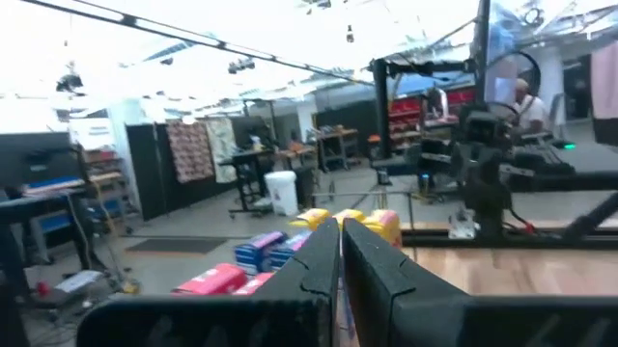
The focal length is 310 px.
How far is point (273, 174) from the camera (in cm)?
456.3
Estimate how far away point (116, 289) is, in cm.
276.6
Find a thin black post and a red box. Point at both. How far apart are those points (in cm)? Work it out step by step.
Thin black post: at (379, 66), depth: about 122.0 cm
Red box: at (222, 280), depth: about 34.2 cm
Offset in the image plane: about 65.5 cm
Depth offset = 122.0 - 34.2 = 87.8 cm
Straight-line distance = sqrt(offset in the image plane^2 + depth offset^2) = sqrt(65.5^2 + 87.8^2) = 109.5 cm
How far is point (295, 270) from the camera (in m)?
0.068
